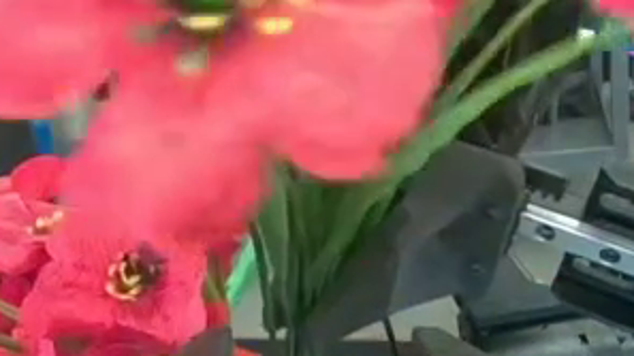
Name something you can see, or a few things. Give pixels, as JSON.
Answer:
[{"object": "red bloom", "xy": [195, 18]}]

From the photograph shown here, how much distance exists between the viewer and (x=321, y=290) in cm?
19.7

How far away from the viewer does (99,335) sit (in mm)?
124

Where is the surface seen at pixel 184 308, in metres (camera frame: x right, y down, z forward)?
(-0.025, 0.024, 0.126)

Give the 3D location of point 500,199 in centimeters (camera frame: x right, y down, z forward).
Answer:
(5.5, 0.7, 21.6)

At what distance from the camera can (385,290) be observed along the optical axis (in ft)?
0.694

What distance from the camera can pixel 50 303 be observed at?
122 mm

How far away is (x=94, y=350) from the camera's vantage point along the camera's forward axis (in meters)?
0.125

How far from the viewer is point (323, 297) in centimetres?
19.6

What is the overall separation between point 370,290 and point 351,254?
1.2cm

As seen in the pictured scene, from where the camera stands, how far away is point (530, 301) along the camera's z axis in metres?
0.357

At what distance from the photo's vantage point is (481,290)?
0.240 meters
